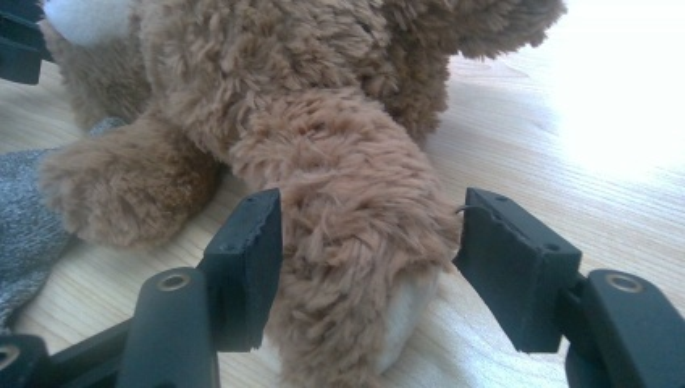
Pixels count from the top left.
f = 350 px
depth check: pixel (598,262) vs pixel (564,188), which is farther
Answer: Pixel (564,188) sits farther back.
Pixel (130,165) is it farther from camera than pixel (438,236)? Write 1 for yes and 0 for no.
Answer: 1
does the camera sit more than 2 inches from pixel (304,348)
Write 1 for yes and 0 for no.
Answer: 1
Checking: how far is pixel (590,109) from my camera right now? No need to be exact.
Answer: The depth is 8 inches.
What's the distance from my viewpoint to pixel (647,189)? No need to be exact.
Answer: Approximately 6 inches.
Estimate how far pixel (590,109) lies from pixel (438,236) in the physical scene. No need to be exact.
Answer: About 7 inches apart.
